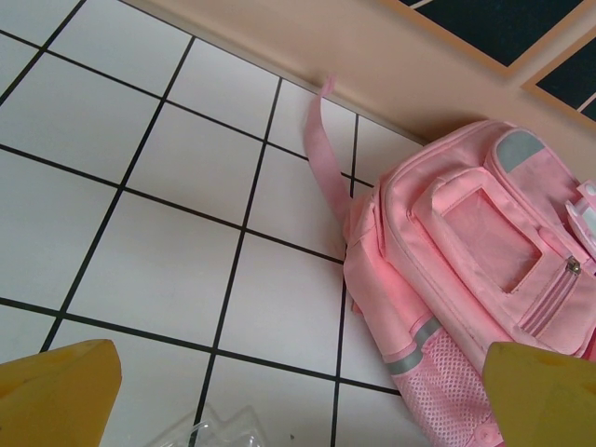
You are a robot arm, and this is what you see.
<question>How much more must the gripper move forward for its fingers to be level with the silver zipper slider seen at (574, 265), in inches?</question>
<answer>Approximately 7.3 inches</answer>
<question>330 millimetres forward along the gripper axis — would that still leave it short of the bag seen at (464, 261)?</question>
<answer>No</answer>
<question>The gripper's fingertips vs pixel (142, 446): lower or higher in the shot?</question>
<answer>Higher</answer>
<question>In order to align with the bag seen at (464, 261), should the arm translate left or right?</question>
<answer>Right</answer>
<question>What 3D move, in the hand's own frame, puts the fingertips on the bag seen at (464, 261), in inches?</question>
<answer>Right: 4.7 inches / down: 2.7 inches / forward: 6.2 inches</answer>
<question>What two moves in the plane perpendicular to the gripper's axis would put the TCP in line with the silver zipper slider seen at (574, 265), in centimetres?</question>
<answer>Right: 22.5 centimetres / down: 9.0 centimetres</answer>
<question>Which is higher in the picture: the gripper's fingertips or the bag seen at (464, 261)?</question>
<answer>The bag seen at (464, 261)</answer>
